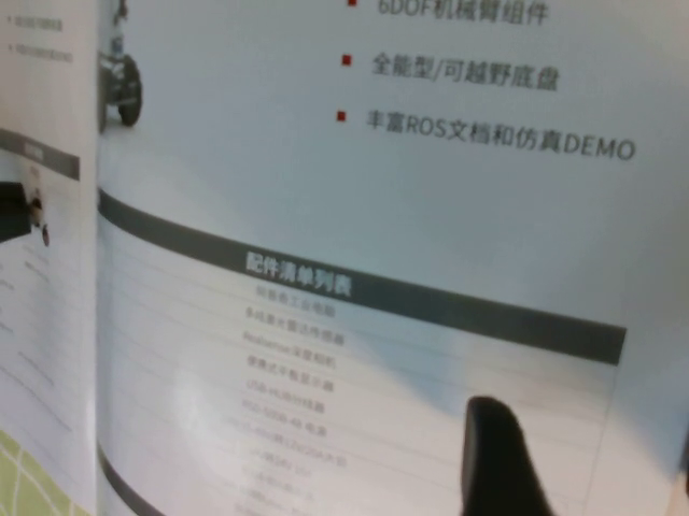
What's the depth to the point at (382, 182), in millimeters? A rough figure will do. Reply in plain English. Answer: That's 153 mm.
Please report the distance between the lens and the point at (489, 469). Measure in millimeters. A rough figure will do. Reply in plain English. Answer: That's 89 mm.
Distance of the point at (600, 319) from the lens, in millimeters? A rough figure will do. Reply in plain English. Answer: Approximately 135 mm.
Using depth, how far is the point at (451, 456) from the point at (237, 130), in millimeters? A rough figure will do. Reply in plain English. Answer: Close to 99 mm.
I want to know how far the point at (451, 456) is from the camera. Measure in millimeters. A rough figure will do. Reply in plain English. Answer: Estimated at 155 mm.
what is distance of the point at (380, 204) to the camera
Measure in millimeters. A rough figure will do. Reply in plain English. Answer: I'd estimate 154 mm.
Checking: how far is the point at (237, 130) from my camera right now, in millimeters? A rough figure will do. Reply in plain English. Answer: That's 173 mm.
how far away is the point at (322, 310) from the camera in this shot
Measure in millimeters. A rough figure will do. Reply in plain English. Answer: I'd estimate 167 mm.
